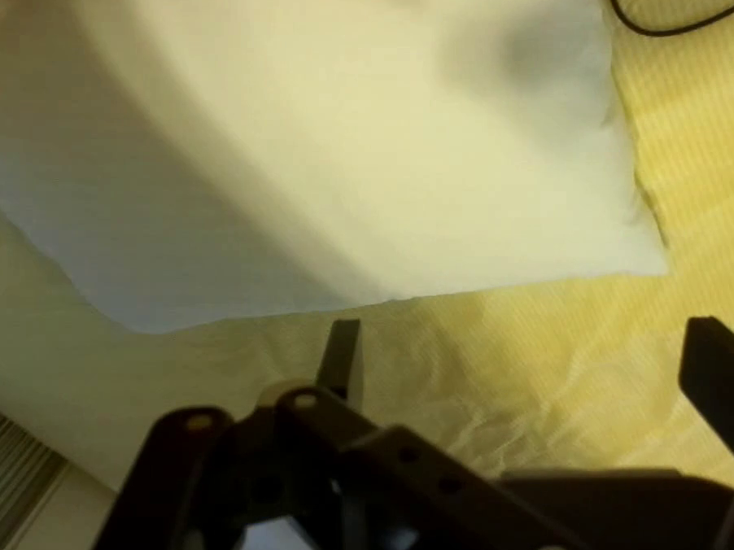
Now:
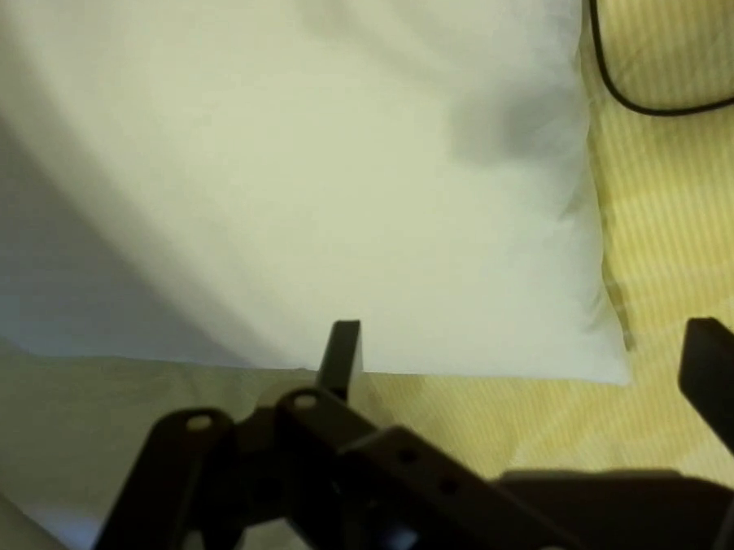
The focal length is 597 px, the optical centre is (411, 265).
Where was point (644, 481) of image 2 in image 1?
on the gripper
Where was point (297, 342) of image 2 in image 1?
[390, 274]
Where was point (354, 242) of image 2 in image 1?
[433, 175]
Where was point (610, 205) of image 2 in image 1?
[633, 120]
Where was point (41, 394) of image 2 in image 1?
[139, 379]
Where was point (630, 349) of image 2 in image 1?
[666, 245]
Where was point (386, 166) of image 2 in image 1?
[456, 105]
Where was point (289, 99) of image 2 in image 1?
[374, 62]
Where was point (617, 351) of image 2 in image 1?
[655, 247]
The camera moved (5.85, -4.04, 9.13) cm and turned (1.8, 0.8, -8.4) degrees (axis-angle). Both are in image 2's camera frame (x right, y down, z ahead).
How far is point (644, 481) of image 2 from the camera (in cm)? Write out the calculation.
In image 1: it moves with the camera, so can't triangulate
Depth by eye ≈ 9.5 cm
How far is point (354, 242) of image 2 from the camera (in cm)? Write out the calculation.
In image 1: (433, 175)
Lens distortion: small
Corrected for the turn = (433, 175) rotated by (-1.8, -0.8, 8.4) degrees = (436, 198)
Parallax in x = 436 - 354 = 82 px
Pixels from centre = 436 - 411 = 25 px
Depth = (focal length · move right - pixels from centre · move ahead) / parallax = (597 · 5.85 - 25 · 9.13) / 82 = (3492.45 - 228.25) / 82 = 3264.2 / 82 = 39.8 cm
